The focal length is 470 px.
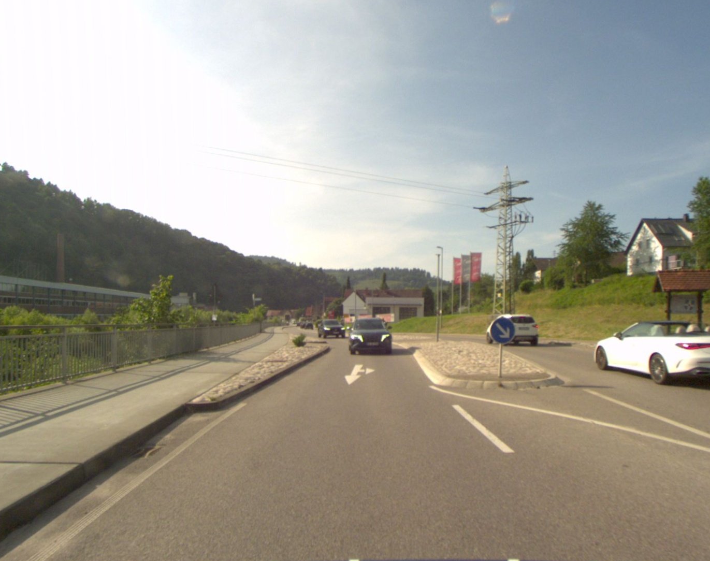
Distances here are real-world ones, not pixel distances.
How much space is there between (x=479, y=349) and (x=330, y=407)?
11.7 meters

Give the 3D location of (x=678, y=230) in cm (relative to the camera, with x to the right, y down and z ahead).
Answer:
(4760, -715, 7058)

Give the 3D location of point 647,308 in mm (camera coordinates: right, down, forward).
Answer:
(29510, 2918, 47628)

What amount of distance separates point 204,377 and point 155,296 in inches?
263

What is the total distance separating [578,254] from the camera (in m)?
76.6

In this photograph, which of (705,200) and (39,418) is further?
(705,200)

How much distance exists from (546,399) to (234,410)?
5918mm

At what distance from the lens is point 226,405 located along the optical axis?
8500 millimetres

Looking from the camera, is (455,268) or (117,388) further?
(455,268)

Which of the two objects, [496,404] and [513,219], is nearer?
[496,404]

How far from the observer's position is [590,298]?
6266cm

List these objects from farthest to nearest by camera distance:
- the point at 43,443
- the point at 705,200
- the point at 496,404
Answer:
the point at 705,200 → the point at 496,404 → the point at 43,443

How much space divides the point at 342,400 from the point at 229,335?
1766 cm

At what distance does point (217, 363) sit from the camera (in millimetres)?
15679

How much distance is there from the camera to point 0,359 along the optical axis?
304 inches

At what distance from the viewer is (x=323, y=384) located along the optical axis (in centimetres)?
1220

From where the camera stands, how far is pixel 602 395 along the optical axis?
903cm

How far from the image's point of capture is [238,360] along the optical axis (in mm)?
17333

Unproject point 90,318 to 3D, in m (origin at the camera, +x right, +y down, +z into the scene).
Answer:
(-33.94, 5.07, 60.19)

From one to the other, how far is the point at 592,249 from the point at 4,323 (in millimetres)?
81475

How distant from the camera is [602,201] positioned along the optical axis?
252 ft

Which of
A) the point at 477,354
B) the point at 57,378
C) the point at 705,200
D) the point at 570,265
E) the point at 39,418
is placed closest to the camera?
the point at 39,418

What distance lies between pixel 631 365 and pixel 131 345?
12927mm
